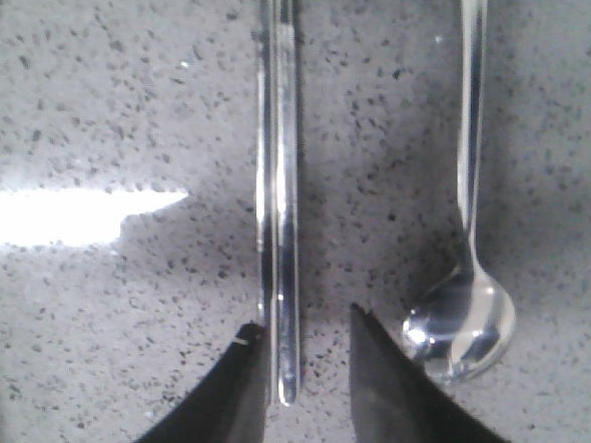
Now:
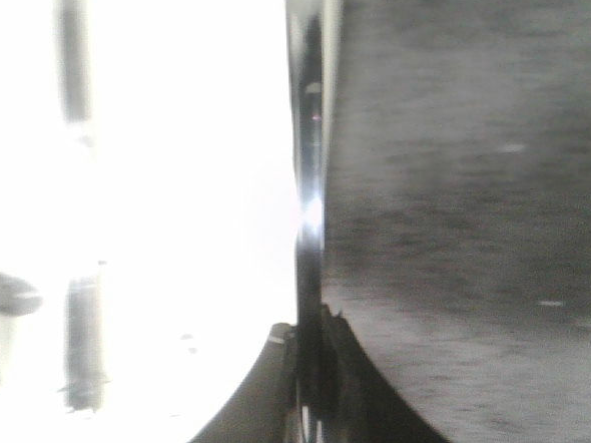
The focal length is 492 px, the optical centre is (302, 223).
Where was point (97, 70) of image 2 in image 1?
out of view
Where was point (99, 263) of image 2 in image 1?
out of view
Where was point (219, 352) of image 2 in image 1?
out of view
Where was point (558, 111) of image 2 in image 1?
out of view
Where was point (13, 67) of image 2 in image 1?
out of view
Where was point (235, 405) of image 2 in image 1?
on the gripper
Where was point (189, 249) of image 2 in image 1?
out of view
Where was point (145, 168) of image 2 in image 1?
out of view
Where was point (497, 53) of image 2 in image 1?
out of view
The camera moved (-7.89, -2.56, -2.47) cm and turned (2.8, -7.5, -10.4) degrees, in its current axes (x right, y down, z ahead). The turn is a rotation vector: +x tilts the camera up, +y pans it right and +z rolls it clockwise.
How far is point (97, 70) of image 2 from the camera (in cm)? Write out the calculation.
In image 1: out of view, so can't triangulate
Estimated depth: about 16.7 cm
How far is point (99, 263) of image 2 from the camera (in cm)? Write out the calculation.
In image 1: out of view, so can't triangulate
Estimated depth: about 18.1 cm
